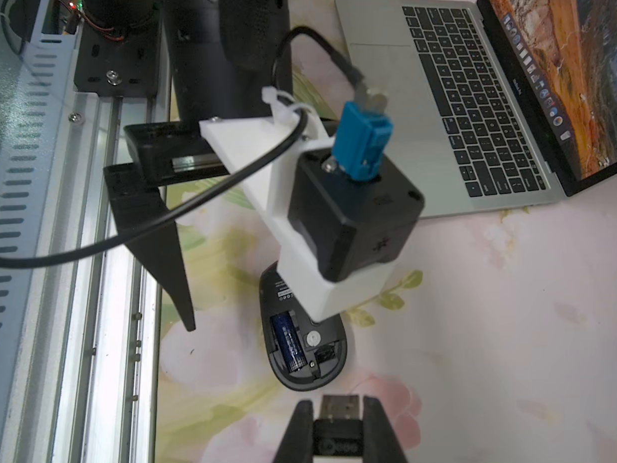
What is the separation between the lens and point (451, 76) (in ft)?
1.342

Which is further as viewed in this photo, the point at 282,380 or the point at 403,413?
the point at 403,413

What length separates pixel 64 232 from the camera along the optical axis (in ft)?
0.957

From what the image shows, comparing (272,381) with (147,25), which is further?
(147,25)

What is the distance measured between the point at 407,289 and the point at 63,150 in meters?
0.331

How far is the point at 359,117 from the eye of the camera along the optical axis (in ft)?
0.291

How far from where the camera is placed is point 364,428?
0.280 ft

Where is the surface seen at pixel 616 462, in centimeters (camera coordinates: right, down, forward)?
(26.9, 18.8, 27.6)

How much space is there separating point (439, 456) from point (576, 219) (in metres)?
0.288

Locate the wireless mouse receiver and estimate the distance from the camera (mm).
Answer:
[337,438], 87 mm

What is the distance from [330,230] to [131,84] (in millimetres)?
332

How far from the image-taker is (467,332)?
0.301 metres

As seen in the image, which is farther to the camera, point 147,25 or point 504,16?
point 504,16

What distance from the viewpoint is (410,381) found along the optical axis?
0.280m

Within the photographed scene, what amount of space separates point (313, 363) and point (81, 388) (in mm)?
165

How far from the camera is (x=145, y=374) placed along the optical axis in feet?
0.862

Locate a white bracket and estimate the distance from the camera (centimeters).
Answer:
(322, 292), 10.1 centimeters

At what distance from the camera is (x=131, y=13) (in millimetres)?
346

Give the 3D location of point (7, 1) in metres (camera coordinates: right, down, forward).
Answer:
(-0.303, -0.217, 0.363)
